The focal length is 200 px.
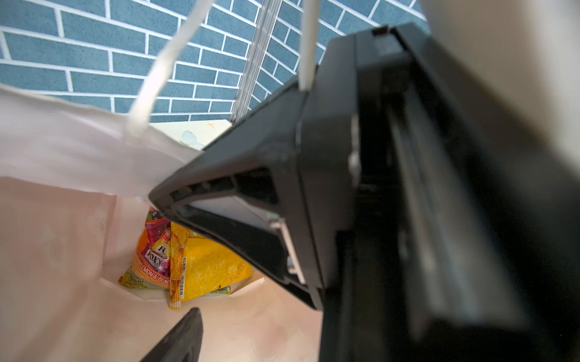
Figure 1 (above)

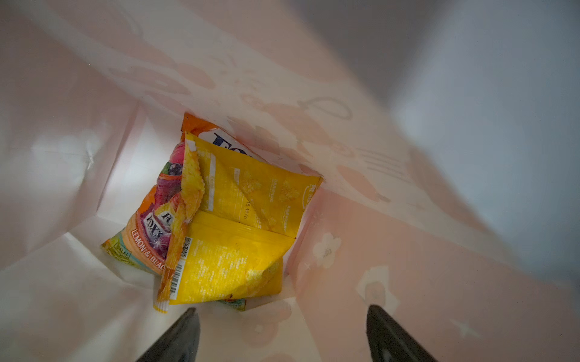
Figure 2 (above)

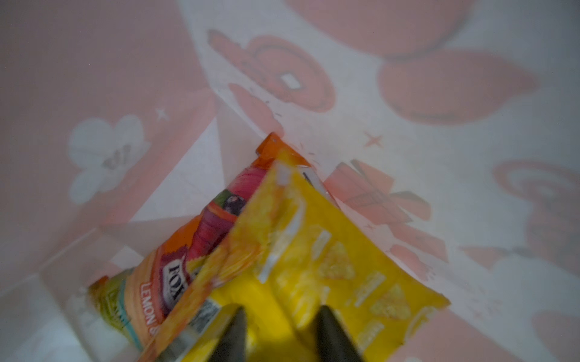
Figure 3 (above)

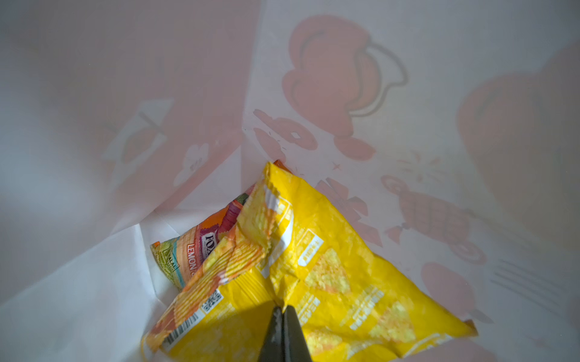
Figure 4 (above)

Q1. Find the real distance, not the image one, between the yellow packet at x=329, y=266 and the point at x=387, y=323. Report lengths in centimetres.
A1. about 3.8 centimetres

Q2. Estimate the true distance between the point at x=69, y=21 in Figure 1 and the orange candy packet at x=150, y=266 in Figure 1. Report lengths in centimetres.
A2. about 39.4 centimetres

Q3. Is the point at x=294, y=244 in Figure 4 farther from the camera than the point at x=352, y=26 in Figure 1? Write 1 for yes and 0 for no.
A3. 0

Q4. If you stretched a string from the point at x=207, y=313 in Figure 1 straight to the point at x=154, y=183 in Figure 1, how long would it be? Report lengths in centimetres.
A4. about 18.0 centimetres

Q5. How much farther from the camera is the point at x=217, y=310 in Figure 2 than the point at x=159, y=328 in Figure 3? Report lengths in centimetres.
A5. 10.4 centimetres

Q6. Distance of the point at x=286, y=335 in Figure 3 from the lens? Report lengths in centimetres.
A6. about 9.4 centimetres

